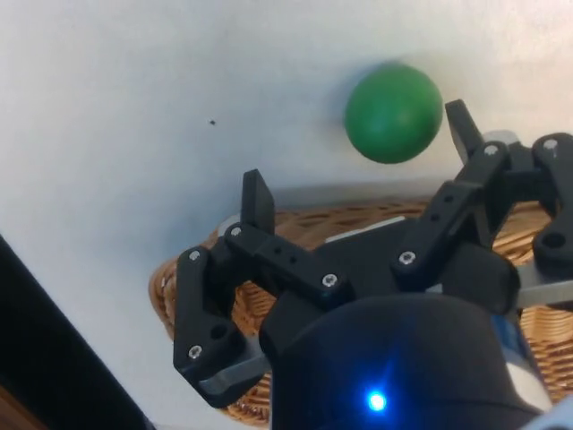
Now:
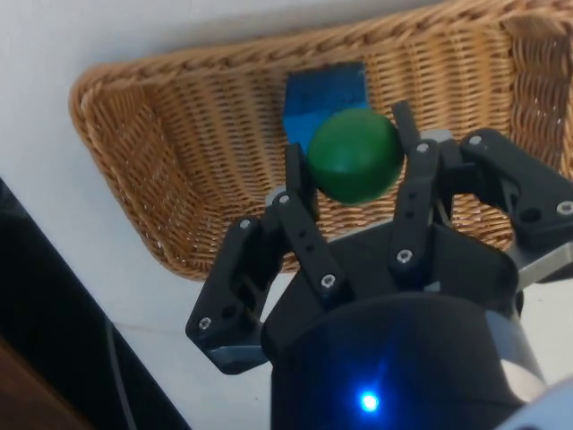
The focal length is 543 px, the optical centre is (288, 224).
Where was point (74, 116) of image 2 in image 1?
[154, 296]
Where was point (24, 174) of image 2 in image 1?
[79, 301]
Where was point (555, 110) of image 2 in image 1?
out of view
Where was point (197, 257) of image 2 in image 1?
[256, 402]
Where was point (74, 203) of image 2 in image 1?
[128, 326]
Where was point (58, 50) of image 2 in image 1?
[132, 205]
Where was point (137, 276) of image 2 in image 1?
[183, 386]
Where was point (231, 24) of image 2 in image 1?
[320, 193]
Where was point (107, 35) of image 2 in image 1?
[187, 195]
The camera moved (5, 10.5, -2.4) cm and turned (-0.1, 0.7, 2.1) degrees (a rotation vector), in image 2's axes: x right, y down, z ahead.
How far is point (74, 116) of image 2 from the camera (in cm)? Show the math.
Same point in image 1: (154, 296)
Lens distortion: small
Without the rotation = (154, 296) rotated by (0.1, -0.7, -2.1) degrees = (150, 300)
Shift in y = 300 - 116 = 184 px
Pixels from centre = 300 - 224 = 76 px
Depth = (focal length * move down - pixels from centre * move ahead) / shift = (543 * 10.5 - 76 * (-2.4)) / 184 = (5701.5 - (-182.4)) / 184 = 5883.9 / 184 = 32.0 cm
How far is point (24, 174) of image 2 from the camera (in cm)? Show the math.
Same point in image 1: (79, 301)
Lens distortion: small
Without the rotation = (79, 301) rotated by (0.1, -0.7, -2.1) degrees = (74, 308)
Shift in y = 308 - 174 = 134 px
Pixels from centre = 308 - 224 = 84 px
Depth = (focal length * move down - pixels from centre * move ahead) / shift = (543 * 10.5 - 84 * (-2.4)) / 134 = (5701.5 - (-201.6)) / 134 = 5903.1 / 134 = 44.1 cm
